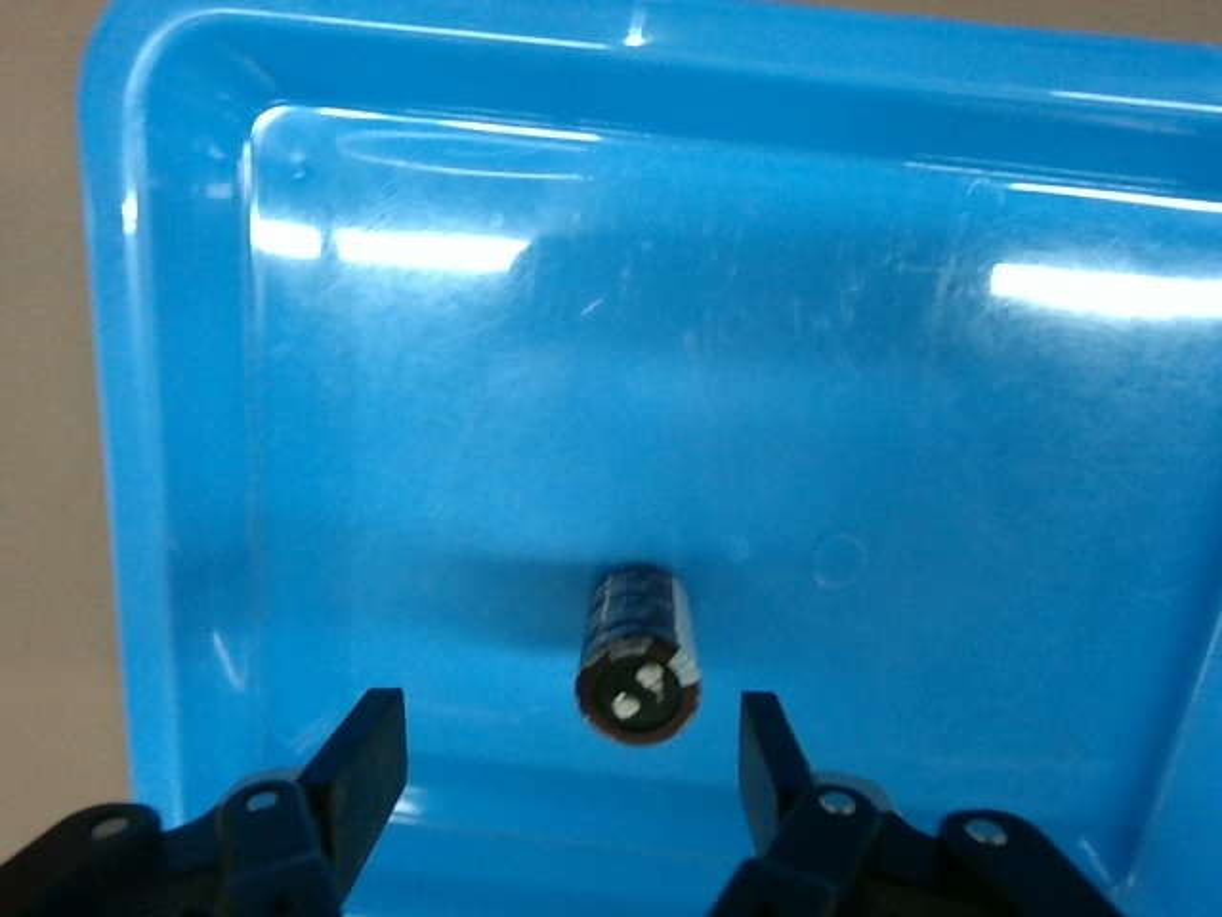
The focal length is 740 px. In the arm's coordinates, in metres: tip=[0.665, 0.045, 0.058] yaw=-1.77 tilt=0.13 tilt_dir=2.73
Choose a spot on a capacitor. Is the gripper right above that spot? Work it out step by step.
Capacitor: pixel (634, 652)
Spot straight below the gripper: (575, 711)
Gap right in the picture ≈ 0.015 m
Gap up in the picture ≈ 0.015 m
Picture right, in the arm's axes = (cos(yaw), sin(yaw)) = (cos(-1.77), sin(-1.77)) = (-0.198, -0.980)
Picture up, in the arm's axes = (-sin(yaw), cos(yaw)) = (0.980, -0.198)
Move = gap right * picture right + gap up * picture up = 0.015 * (-0.198, -0.980) + 0.015 * (0.980, -0.198) = (0.012, -0.018) m
Goal = tip + move = (0.665, 0.045) + (0.012, -0.018) = (0.677, 0.027) m
Length of the move = sqrt(0.012^2 + (-0.018)^2) = 0.022 m
Lined up (within 0.02 m)? 0.022 >= 0.02, so no
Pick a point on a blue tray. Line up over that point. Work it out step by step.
Blue tray: pixel (174, 383)
Spot straight below the gripper: (575, 711)
Gap right in the picture ≈ -0.101 m
Gap up in the picture ≈ 0.079 m
Picture right, in the arm's axes = (cos(yaw), sin(yaw)) = (cos(-1.77), sin(-1.77)) = (-0.198, -0.980)
Picture up, in the arm's axes = (-sin(yaw), cos(yaw)) = (0.980, -0.198)
Move = gap right * picture right + gap up * picture up = -0.101 * (-0.198, -0.980) + 0.079 * (0.980, -0.198) = (0.097, 0.083) m
Goal = tip + move = (0.665, 0.045) + (0.097, 0.083) = (0.762, 0.128) m
Length of the move = sqrt(0.097^2 + 0.083^2) = 0.128 m
Already lined up (within 0.02 m)? 0.128 >= 0.02, so no
